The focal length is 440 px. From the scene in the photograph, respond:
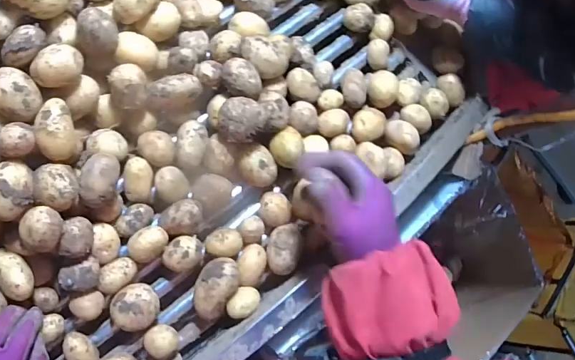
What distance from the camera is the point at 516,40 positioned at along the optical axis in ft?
1.639

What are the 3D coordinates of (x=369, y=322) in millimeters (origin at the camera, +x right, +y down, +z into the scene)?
(72, 114, 347)

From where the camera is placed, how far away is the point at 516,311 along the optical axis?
0.617 m

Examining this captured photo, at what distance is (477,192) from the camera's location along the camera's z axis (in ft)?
1.954

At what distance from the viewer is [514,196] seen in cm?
81.7

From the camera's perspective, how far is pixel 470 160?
0.569 metres

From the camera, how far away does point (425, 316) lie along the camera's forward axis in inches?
13.50

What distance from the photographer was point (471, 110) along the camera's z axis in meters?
0.586

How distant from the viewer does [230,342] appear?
1.441ft

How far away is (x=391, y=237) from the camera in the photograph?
37.5 cm
